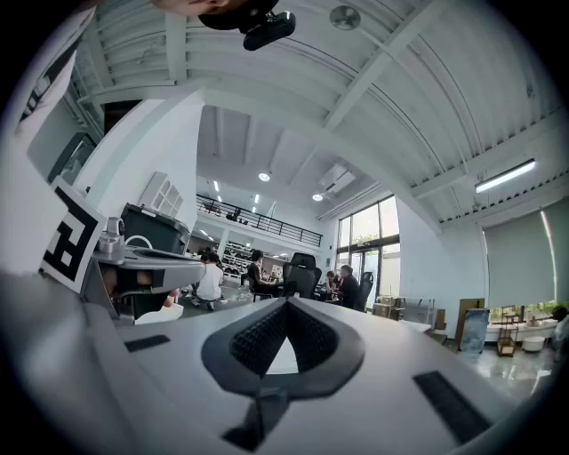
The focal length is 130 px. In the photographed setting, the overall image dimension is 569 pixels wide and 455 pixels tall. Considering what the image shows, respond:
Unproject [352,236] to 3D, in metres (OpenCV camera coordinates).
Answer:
(3.064, 0.318, 5.976)

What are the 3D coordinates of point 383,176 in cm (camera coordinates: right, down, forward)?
(135.6, -76.1, 158.8)

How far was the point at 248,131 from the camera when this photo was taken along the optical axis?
4.811m

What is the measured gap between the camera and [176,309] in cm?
57.2

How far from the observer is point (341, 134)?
130.6cm

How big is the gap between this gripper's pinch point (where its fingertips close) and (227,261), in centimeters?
688.5

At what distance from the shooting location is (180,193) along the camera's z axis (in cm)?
247.6

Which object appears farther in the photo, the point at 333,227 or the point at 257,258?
the point at 333,227

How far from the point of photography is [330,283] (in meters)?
3.078

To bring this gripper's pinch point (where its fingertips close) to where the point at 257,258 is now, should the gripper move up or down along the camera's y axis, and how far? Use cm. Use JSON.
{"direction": "down", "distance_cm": 49.3}

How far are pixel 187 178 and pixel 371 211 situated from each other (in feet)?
21.752

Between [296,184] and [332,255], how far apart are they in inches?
167.44

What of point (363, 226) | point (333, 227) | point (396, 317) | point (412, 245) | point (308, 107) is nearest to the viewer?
point (308, 107)

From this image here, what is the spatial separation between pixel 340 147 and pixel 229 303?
10.871ft

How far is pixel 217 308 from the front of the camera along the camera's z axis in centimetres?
196.4

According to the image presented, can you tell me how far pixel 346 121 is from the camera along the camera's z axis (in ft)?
4.148

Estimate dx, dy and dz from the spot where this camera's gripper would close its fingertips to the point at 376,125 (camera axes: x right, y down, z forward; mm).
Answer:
(1063, -1296, 1074)

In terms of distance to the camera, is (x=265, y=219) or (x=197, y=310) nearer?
(x=197, y=310)

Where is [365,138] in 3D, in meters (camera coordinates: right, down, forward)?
(1.005, -1.184, 1.383)

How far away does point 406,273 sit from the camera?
2.962 meters

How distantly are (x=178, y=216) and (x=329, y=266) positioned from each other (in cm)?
637.3

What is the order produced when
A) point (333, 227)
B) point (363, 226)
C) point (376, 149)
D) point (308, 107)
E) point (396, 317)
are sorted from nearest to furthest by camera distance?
point (308, 107) < point (376, 149) < point (396, 317) < point (363, 226) < point (333, 227)

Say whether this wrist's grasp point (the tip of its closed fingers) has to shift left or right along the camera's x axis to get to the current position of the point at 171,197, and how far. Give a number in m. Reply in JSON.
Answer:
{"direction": "left", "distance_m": 2.290}

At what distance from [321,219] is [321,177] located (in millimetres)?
2516

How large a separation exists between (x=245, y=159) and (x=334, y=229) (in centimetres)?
594.0

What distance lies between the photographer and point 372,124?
1188mm

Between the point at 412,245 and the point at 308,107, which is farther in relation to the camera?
the point at 412,245
